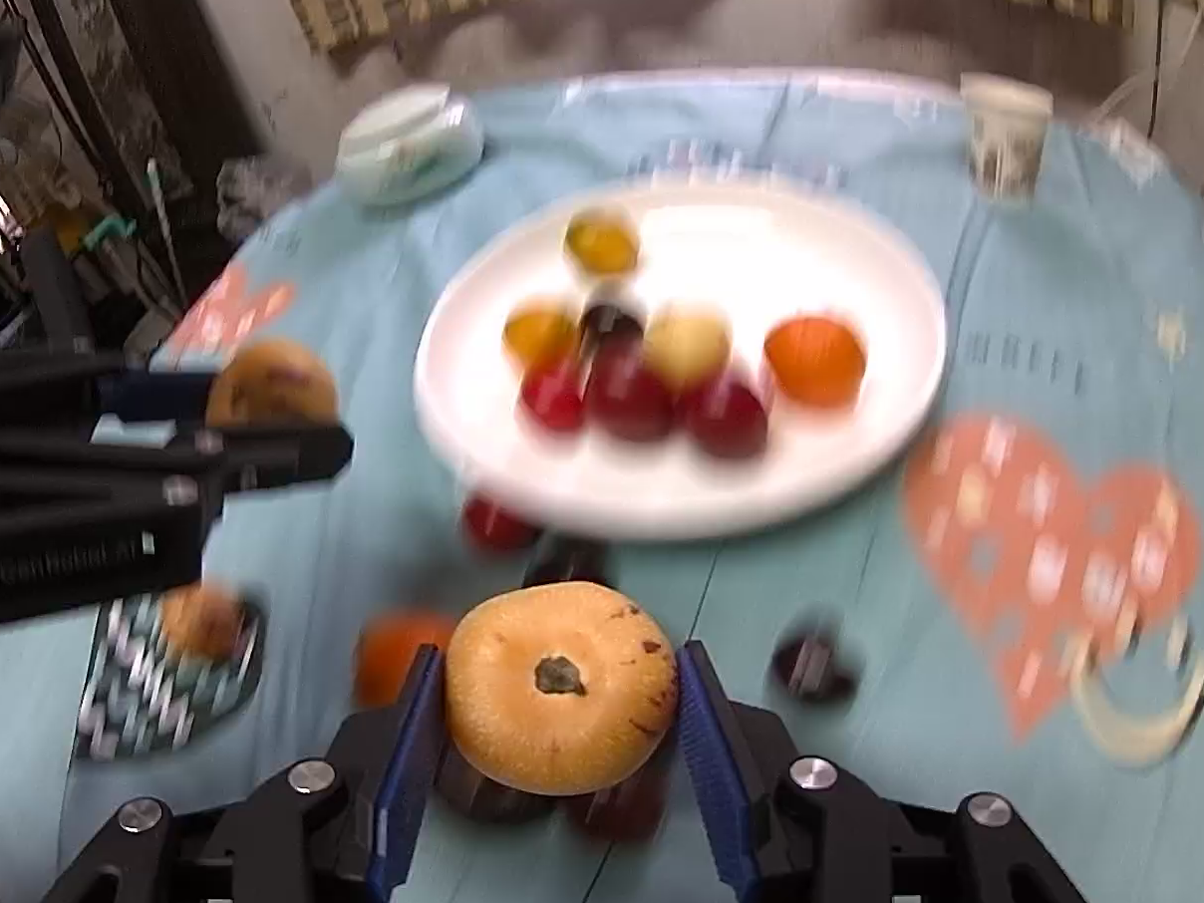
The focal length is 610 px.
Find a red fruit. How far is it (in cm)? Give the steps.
Position in the image: (625, 399)
Endpoints: (629, 343), (629, 441)
Size in the image = 441 − 343 = 98 px
Actual size ≈ 4.0 cm
Depth = focal length × actual size / size in the image = 610 × 4.0 / 98 = 24.9 cm
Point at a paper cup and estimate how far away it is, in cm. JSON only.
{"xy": [1008, 111], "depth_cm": 25.8}
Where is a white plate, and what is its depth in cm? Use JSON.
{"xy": [763, 250], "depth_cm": 31.5}
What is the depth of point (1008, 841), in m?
0.06
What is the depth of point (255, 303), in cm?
45.0
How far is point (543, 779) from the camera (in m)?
0.10
